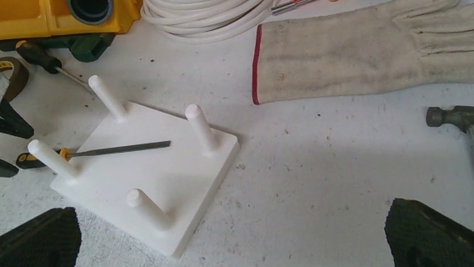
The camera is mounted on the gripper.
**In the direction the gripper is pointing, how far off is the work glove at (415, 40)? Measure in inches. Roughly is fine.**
10 inches

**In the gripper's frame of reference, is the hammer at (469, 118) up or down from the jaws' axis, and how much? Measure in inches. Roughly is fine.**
2 inches down

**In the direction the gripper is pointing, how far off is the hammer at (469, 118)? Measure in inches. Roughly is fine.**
7 inches

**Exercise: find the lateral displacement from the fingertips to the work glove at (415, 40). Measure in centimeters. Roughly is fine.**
18 centimeters to the right

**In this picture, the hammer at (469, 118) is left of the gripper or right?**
Right

